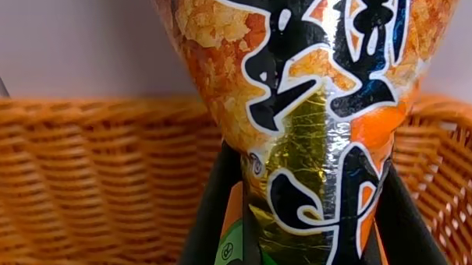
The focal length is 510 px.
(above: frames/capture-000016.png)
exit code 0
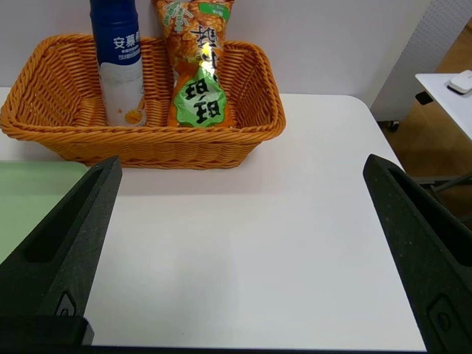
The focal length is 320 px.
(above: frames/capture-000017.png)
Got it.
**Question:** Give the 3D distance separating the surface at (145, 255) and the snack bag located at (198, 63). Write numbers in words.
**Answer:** two hundred eighteen millimetres

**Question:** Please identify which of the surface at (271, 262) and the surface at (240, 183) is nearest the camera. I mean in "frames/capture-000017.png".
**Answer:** the surface at (271, 262)

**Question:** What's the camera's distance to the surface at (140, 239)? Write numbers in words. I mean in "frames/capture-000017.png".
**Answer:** three hundred twenty-nine millimetres

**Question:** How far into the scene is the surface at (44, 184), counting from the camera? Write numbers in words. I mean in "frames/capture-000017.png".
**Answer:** three hundred fifty-four millimetres

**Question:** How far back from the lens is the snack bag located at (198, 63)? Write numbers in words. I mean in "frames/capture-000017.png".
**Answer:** three hundred sixty-three millimetres

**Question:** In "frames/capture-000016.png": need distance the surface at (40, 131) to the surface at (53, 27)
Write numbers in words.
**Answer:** forty-four millimetres

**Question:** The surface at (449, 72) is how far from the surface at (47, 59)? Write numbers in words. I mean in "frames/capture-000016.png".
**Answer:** one hundred sixty-five millimetres

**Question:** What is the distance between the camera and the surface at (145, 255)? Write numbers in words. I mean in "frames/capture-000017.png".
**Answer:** three hundred seventeen millimetres

